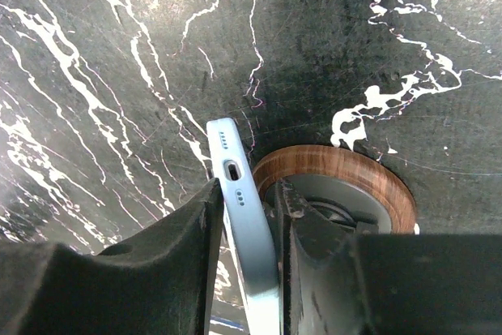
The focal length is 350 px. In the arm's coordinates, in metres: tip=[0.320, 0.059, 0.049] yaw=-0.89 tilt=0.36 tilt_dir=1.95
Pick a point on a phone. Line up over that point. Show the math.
Phone: at (248, 233)
Going straight down, the gripper lands at: (275, 129)
Offset right in the picture ≈ 0.011 m (measured parallel to the ground, though from here the point appears left of the landing spot)
Offset up in the picture ≈ 0.010 m (measured parallel to the ground, though from here the point appears below the landing spot)
Picture right, in the arm's axes = (cos(yaw), sin(yaw)) = (cos(-0.89), sin(-0.89)) = (0.629, -0.777)
Picture up, in the arm's axes = (-sin(yaw), cos(yaw)) = (0.777, 0.629)
Move = offset right × picture right + offset up × picture up = 0.011 × (0.629, -0.777) + 0.010 × (0.777, 0.629) = (0.015, -0.002) m
Target = tip + move = (0.320, 0.059) + (0.015, -0.002) = (0.335, 0.057) m
Length of the move = √(0.015² + (-0.002)²) = 0.015 m
Lined up before moving (within 0.02 m)? 0.015 < 0.02, so yes
